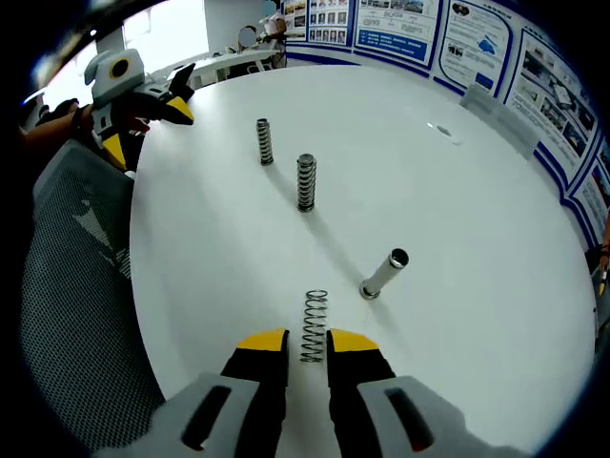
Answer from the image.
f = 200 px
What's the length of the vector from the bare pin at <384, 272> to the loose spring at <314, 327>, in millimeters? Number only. 63
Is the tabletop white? Yes, the tabletop is white.
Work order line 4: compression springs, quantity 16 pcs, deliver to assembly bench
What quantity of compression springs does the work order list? 16 pcs
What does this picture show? It shows a gripper with yellow-tipped fingers over a white table that holds metal pins and coil springs.
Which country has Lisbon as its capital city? Lisbon is the capital of Portugal.
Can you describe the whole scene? A wide-angle view looks over a white table where small metal parts stand, with a gripper's two fingers at the bottom edge. Another similar gripper is visible at the upper left, beside a dark mesh surface. Posters with blue borders line the background.
